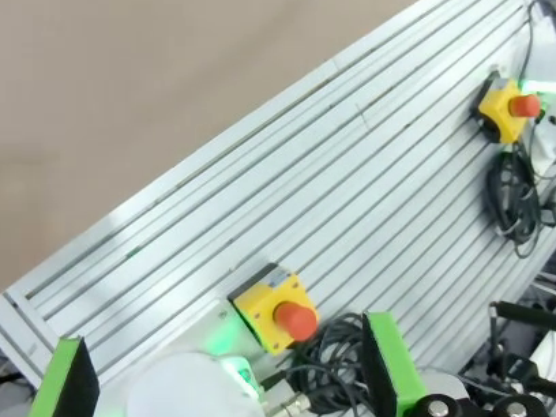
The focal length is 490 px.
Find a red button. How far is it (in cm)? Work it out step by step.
Location: (295, 319)
Edge pixels: (280, 303), (313, 333)
Size in the image = sqrt((313 - 280)^2 + (333 - 303)^2) = 45 px
Actual size ≈ 5.1 cm
Depth = focal length * actual size / size in the image = 490 * 5.1 / 45 = 55.5 cm
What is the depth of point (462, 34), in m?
0.70
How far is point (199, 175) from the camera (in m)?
0.56
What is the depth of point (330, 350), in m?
0.64
